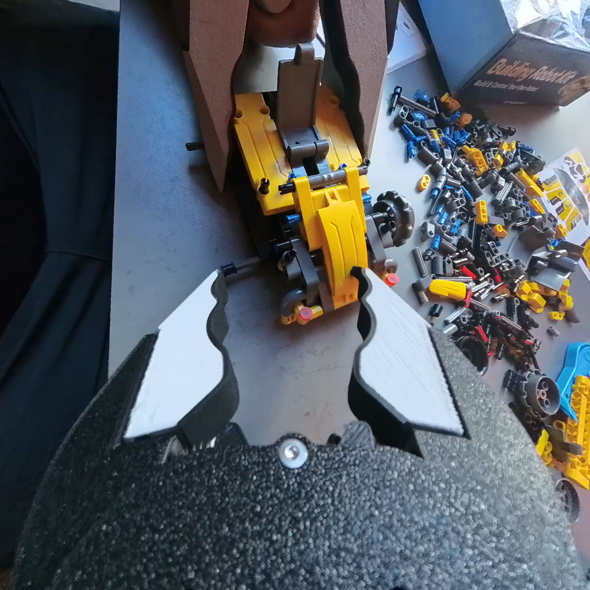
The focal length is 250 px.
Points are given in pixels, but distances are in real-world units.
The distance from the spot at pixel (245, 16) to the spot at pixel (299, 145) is 5.7 cm.
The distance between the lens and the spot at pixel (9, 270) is 19.1 cm.
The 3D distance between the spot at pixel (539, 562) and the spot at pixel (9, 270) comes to 30.7 cm.
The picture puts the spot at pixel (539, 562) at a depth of 4.1 cm.
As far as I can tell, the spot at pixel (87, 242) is 22.4 cm from the camera.
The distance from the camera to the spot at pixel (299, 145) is 14.0 cm.
